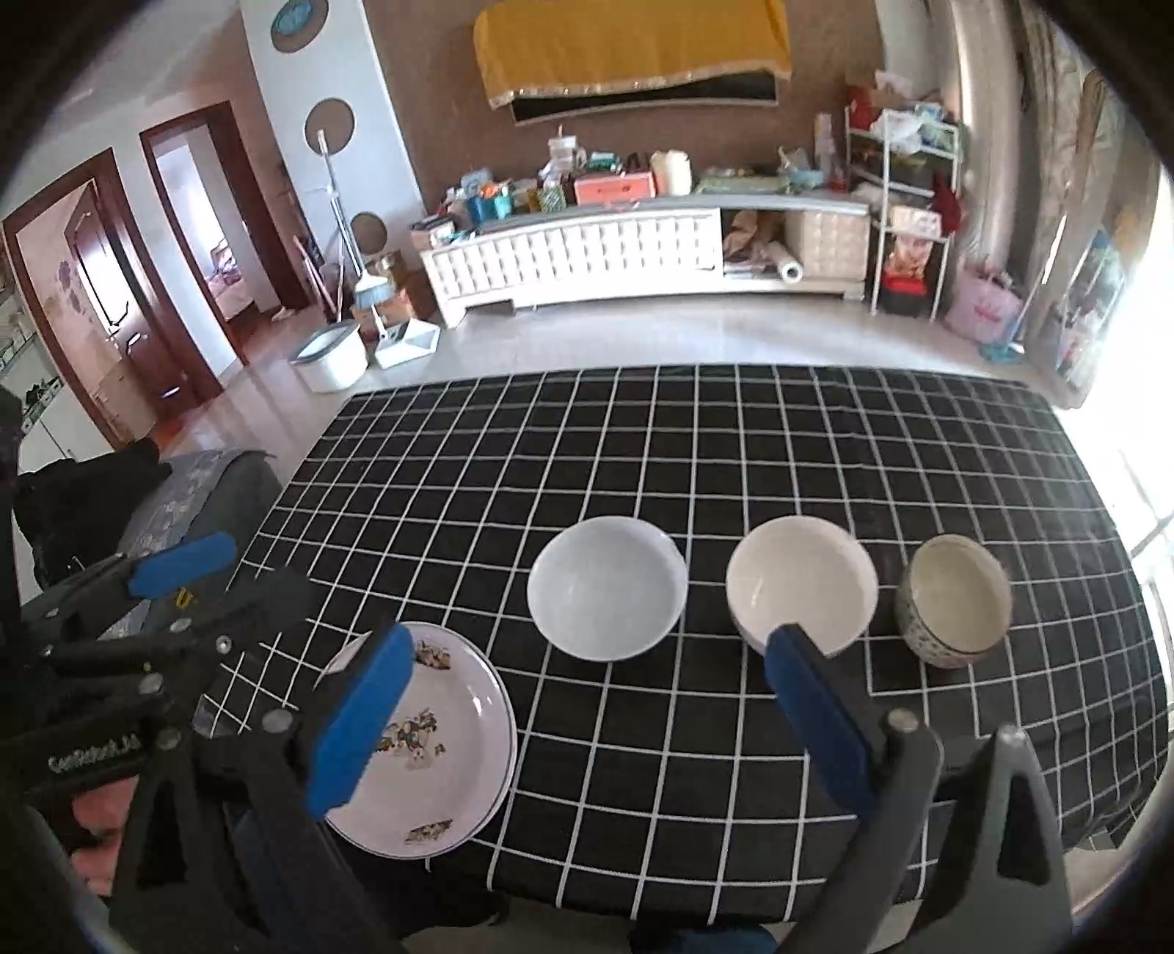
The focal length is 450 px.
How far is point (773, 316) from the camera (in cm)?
144.9
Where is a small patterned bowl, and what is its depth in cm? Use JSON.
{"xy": [954, 602], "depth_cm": 24.4}
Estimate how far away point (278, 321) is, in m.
2.884
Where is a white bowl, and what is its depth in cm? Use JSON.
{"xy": [607, 588], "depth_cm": 34.9}
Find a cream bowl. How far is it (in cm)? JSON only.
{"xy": [802, 580], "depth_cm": 31.3}
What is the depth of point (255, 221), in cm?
226.7
